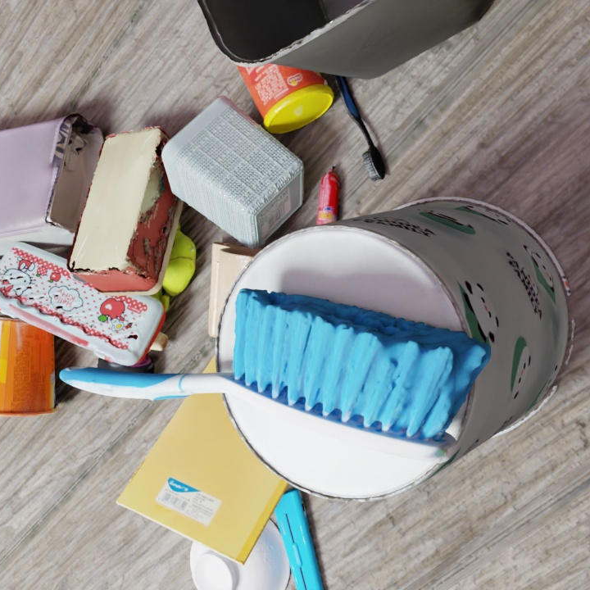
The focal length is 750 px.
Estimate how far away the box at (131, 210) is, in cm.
78.2
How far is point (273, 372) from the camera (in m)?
0.46
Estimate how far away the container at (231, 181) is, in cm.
73.2
